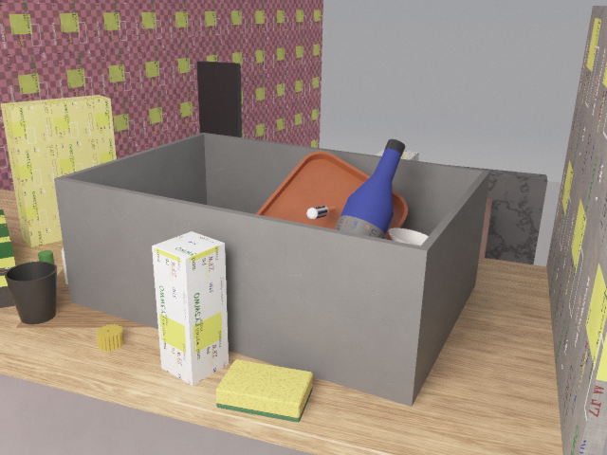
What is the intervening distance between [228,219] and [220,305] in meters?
0.118

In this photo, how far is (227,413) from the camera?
2.499ft

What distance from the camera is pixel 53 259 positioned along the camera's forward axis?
116.7 cm

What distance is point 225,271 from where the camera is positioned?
81.1 centimetres

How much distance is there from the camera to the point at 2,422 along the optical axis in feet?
7.031

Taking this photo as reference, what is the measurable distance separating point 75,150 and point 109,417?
1280mm

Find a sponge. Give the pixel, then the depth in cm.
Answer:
(265, 391), 76.0 cm

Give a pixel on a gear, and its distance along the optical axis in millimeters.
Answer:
(110, 337), 885 millimeters

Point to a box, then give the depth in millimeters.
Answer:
(192, 305), 775 millimeters

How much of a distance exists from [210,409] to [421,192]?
0.551 metres

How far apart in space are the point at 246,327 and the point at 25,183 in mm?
625

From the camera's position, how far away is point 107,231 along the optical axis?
929 mm

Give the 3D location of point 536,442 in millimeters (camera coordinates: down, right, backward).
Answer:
(258, 280, -723)

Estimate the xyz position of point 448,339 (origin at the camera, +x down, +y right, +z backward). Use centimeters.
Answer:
(17.5, 22.5, -93.7)

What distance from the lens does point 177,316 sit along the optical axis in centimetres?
79.0

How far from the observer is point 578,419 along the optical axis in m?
0.639

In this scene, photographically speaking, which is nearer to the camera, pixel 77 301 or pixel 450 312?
pixel 450 312

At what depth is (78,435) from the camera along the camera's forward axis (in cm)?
208.6

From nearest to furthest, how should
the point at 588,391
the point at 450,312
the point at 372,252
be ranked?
the point at 588,391
the point at 372,252
the point at 450,312

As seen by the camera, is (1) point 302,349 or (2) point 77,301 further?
(2) point 77,301
